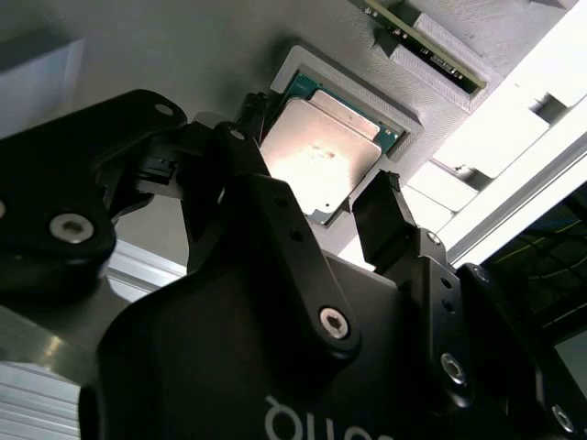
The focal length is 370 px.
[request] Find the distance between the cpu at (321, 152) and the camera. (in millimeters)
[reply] 141 millimeters
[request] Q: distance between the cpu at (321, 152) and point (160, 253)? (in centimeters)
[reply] 11.2 centimeters
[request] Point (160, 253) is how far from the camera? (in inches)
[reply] 7.9 inches
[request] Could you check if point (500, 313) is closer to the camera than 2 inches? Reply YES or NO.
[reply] NO
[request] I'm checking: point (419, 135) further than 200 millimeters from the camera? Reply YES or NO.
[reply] NO
